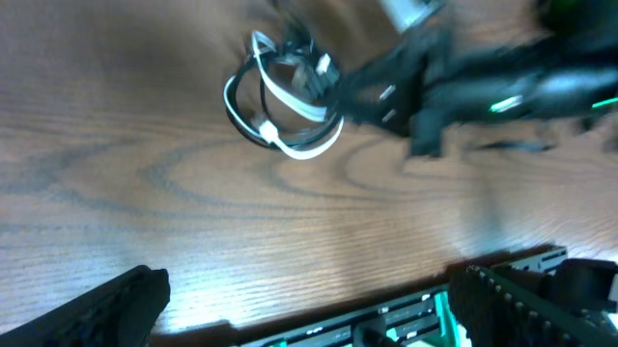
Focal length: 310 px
(1) Is the surface at (565,272) in excess of 28 cm from the lens? Yes or no?
Solution: yes
(2) Any idea how far the surface at (565,272) is from the surface at (411,230) (cm)?
Solution: 18.2
(3) Is the surface at (121,271) or the surface at (411,230) the nearer one?
Solution: surface at (121,271)
(4) Can you tell if the surface at (593,219) is more than 90 cm away from the camera? Yes or no?
Solution: no
